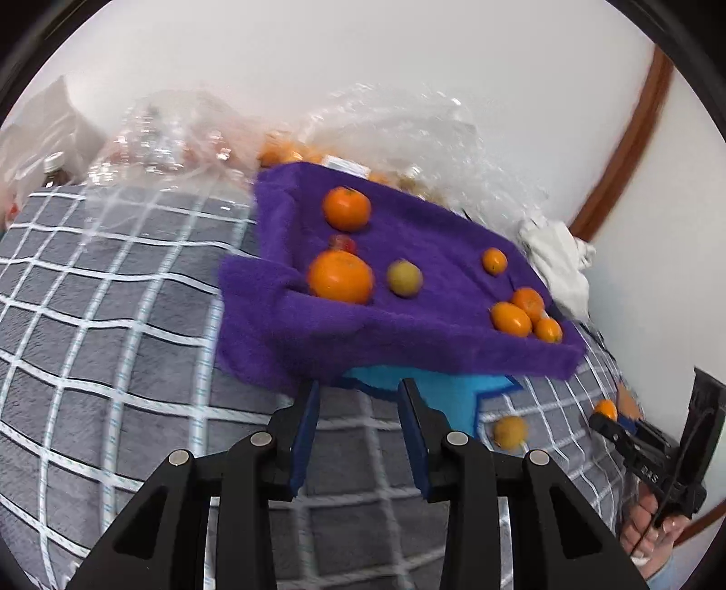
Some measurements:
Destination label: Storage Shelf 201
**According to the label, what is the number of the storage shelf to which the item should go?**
201

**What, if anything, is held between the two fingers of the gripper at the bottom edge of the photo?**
The gripper at the bottom edge is not holding anything.

**Depth to the spot at (334, 547), please.**
The depth is 9 cm.

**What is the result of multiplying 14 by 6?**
84

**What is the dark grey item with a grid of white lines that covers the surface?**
A checked cloth

**Looking at this photo, what's the depth of the purple towel at (409, 331)?**
Approximately 15 cm.

**Let me know the depth of the spot at (144, 339).**
That's 11 cm.

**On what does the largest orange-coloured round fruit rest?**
The purple cloth

